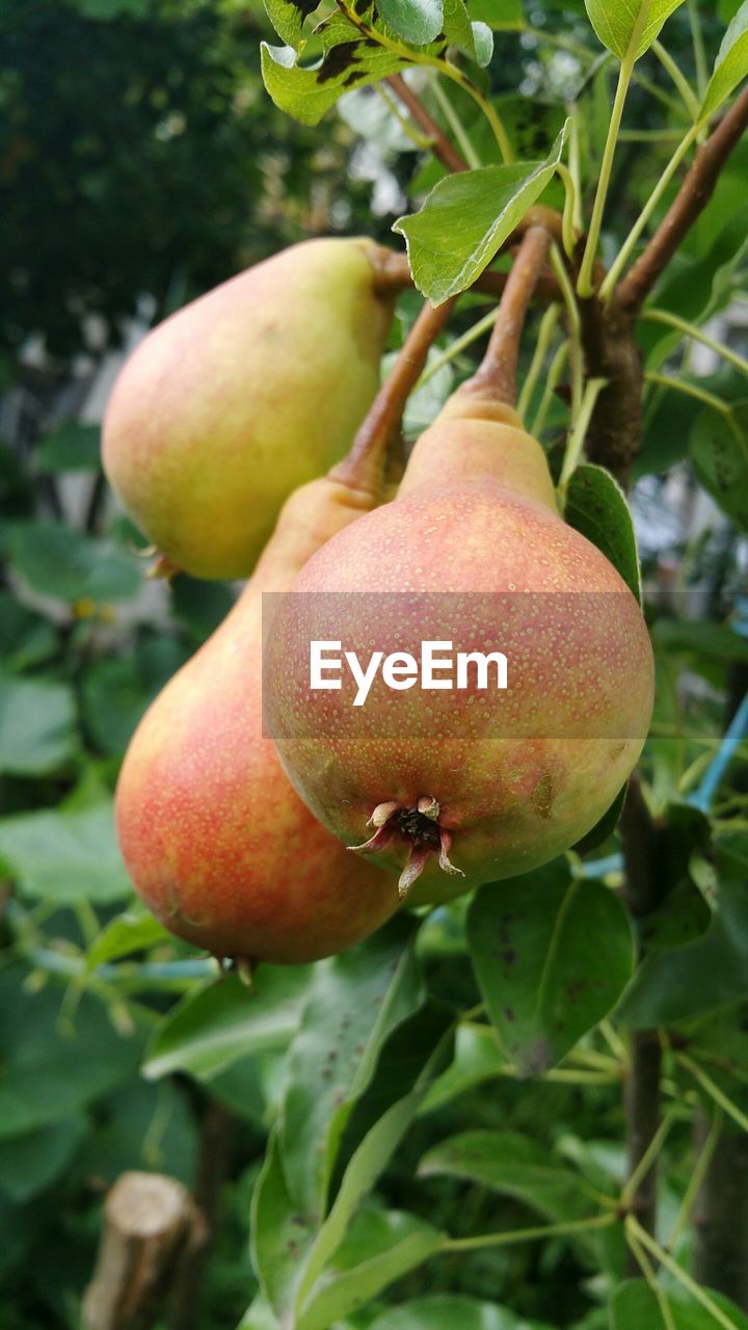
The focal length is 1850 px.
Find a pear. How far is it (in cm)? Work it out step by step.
Location: (474, 599)
Edge pixels: (446, 898), (486, 391)
Span in the image = √((486 − 446)² + (898 − 391)²) = 509 px
Actual span ≈ 7.7 cm
Depth = focal length × actual span ÷ span in the image = 1850 × 7.7 ÷ 509 = 28.0 cm
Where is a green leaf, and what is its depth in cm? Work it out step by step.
Location: (341, 1049)
Edge pixels: (296, 1204), (402, 916)
Span in the image = √((402 − 296)² + (1204 − 916)²) = 307 px
Actual span ≈ 6.3 cm
Depth = focal length × actual span ÷ span in the image = 1850 × 6.3 ÷ 307 = 38.0 cm
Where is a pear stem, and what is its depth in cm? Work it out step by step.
Location: (391, 403)
Edge pixels: (350, 488), (453, 297)
Span in the image = √((453 − 350)² + (488 − 297)²) = 217 px
Actual span ≈ 4.0 cm
Depth = focal length × actual span ÷ span in the image = 1850 × 4.0 ÷ 217 = 34.1 cm
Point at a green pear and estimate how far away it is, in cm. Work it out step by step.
Location: (246, 400)
Edge pixels: (148, 536), (366, 241)
Span in the image = √((366 − 148)² + (536 − 241)²) = 367 px
Actual span ≈ 7.3 cm
Depth = focal length × actual span ÷ span in the image = 1850 × 7.3 ÷ 367 = 36.8 cm
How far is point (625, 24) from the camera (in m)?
0.299
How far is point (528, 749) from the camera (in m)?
0.275
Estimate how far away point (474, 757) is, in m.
0.274
